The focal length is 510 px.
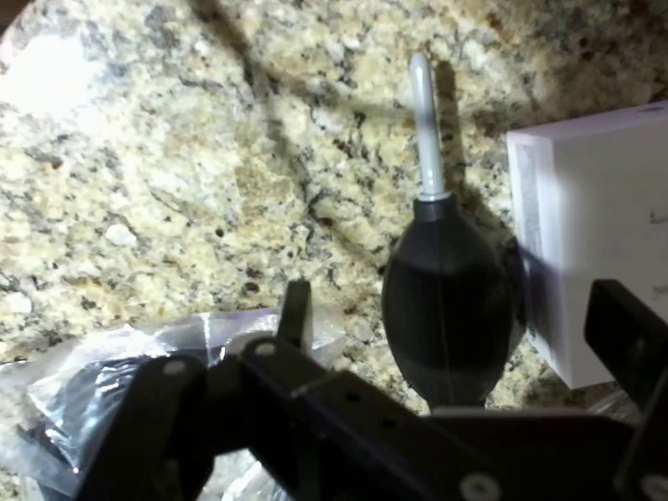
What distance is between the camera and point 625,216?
179 millimetres

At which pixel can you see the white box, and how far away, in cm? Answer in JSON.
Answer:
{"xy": [639, 160], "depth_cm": 17.3}

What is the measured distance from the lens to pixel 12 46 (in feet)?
0.665

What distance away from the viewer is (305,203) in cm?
22.3

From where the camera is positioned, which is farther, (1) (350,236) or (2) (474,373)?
(1) (350,236)

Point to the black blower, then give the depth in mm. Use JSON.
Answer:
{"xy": [442, 298], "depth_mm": 190}

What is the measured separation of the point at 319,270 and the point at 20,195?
0.128 metres

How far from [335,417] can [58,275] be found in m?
0.188

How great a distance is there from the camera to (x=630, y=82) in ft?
0.697

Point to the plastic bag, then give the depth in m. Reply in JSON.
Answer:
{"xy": [108, 378], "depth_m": 0.207}

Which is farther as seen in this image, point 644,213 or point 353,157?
point 353,157

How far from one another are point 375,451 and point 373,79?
16.6cm

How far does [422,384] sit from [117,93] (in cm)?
16.9

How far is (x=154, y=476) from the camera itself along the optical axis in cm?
8.0

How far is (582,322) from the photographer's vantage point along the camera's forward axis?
19.1cm

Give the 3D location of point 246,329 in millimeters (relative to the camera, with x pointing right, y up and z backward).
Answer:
(-35, -32, -209)

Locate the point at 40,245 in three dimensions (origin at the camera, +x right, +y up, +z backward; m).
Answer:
(-0.125, 0.002, -0.225)

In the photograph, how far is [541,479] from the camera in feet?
0.261

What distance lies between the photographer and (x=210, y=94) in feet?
0.687

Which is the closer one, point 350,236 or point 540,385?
point 350,236
